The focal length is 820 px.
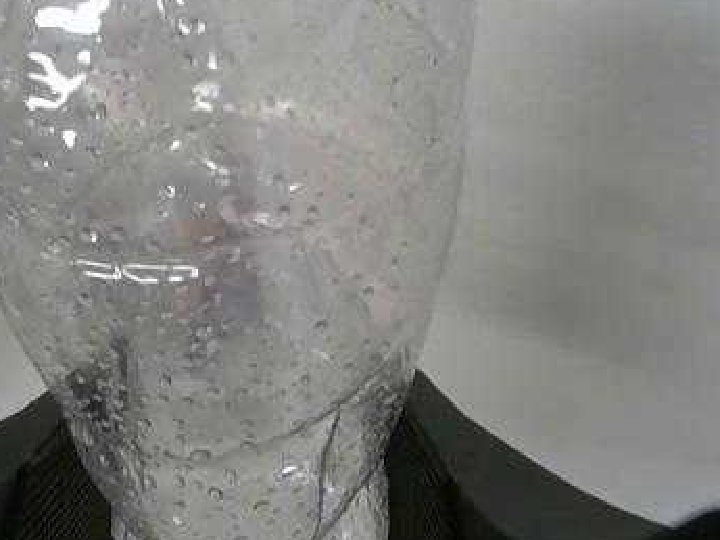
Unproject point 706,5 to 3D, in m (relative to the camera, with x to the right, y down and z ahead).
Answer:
(0.108, -0.083, 0.264)

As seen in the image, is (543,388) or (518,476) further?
(543,388)

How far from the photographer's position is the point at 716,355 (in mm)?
306

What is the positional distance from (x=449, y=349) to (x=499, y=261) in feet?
0.154

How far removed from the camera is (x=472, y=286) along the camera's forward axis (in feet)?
1.094

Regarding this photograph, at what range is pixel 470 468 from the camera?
0.090m

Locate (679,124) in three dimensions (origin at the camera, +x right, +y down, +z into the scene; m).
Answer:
(0.106, -0.049, 0.280)

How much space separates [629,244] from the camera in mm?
303

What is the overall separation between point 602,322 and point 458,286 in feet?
0.185

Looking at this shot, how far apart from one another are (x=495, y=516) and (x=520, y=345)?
0.266 meters

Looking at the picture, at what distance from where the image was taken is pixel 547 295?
0.322m

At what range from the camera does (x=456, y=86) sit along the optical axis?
11.93 inches

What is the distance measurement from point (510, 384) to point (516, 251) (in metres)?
0.059

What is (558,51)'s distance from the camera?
286 millimetres

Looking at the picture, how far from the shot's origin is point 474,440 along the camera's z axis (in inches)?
3.88

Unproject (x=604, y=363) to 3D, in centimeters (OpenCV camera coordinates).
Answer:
(9.4, 3.6, 32.4)

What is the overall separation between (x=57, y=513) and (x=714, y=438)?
0.284 metres

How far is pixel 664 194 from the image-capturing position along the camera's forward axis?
0.291 metres

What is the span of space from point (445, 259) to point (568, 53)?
92 millimetres
